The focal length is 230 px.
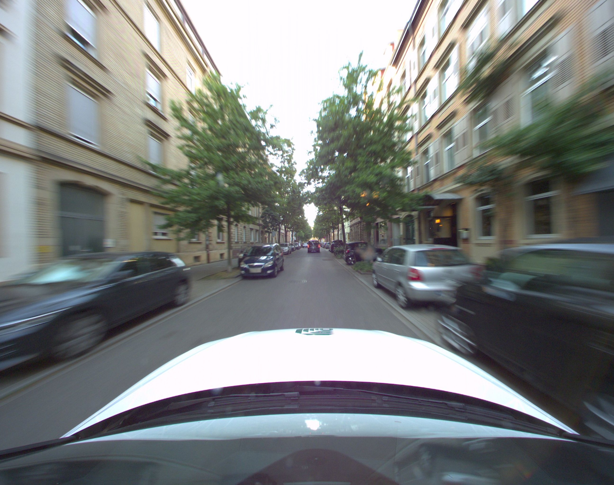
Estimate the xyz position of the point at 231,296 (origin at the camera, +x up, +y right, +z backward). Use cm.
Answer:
(-167, -244, -702)

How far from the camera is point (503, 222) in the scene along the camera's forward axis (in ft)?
25.6

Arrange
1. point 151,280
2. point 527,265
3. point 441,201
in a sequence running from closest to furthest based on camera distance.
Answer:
point 527,265
point 151,280
point 441,201

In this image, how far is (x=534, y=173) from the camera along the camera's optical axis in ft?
22.6

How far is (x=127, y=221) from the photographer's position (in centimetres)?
1021

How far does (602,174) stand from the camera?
4.72 metres

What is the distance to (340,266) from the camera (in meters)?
15.3

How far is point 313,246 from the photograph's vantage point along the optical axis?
34.1 meters

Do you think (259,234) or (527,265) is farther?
(259,234)

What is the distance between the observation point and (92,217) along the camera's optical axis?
29.2 ft

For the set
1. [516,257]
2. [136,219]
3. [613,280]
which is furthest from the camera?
[136,219]

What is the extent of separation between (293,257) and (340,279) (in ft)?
56.0

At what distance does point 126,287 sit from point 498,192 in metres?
11.2

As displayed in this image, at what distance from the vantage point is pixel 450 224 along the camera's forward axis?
11.9 metres

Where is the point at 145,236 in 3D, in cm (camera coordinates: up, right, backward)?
(23, -821, -1140)

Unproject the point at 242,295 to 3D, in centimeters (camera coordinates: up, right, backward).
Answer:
(-166, -212, -705)

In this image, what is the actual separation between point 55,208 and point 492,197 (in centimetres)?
1498

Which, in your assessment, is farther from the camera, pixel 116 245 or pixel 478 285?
pixel 116 245

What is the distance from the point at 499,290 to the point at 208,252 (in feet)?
59.1

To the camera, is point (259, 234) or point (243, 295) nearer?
point (243, 295)

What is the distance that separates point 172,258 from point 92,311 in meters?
2.63

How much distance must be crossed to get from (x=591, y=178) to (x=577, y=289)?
5.20m

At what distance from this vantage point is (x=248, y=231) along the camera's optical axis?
2894 centimetres
